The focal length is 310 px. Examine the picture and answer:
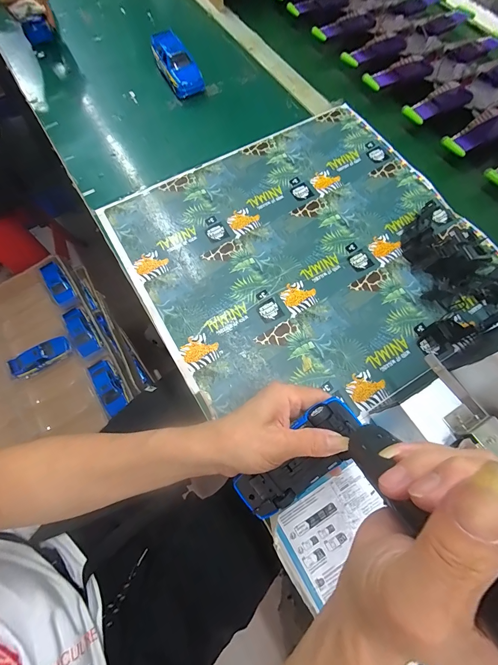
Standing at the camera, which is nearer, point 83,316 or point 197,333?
point 197,333

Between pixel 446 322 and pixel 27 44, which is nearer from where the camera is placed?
pixel 446 322

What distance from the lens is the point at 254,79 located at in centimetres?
57.0

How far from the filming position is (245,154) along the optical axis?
0.495 metres

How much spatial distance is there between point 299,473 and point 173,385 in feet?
1.209

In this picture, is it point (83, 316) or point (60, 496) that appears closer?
point (60, 496)

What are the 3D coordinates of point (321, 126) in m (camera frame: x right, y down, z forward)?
(0.122, -0.344, 0.516)

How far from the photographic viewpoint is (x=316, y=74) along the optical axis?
0.615 metres

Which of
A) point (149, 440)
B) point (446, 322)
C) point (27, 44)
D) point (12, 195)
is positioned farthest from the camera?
point (12, 195)

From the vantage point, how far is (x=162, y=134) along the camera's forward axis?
526mm

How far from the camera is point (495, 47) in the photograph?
568mm

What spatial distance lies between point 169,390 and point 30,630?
353 mm

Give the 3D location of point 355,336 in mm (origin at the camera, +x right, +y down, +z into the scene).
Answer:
(132, 5, 385)

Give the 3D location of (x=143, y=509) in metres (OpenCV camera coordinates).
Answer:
(-0.153, 0.258, 0.451)

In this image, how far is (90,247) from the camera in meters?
1.438

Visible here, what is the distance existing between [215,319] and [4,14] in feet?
2.332

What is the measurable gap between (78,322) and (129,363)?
15.3cm

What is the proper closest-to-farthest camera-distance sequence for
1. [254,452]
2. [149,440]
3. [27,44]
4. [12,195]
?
[254,452] → [149,440] → [27,44] → [12,195]

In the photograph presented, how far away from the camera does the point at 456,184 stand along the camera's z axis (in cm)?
52.5

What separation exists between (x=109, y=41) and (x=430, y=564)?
86.9cm

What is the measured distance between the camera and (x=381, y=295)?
0.405 m

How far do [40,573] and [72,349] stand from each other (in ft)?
1.572

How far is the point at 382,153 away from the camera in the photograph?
0.494m
